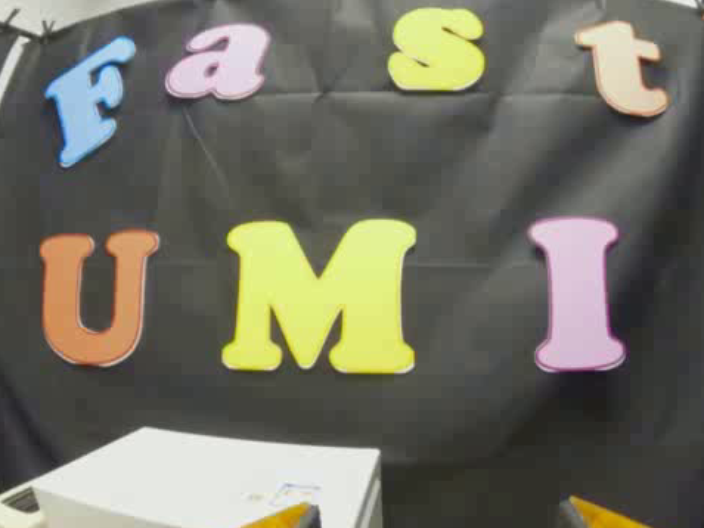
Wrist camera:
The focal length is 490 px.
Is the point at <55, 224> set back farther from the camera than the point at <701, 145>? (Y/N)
Y

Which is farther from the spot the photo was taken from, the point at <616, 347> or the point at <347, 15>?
The point at <347, 15> is deeper.

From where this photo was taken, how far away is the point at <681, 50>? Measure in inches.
It's roughly 30.4 inches from the lens.

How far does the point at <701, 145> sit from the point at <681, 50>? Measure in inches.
Just about 11.4 inches.

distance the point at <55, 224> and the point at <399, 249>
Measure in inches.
~29.8 inches

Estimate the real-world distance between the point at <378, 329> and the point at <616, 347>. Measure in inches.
16.9 inches

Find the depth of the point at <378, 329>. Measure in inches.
About 32.7 inches from the camera.

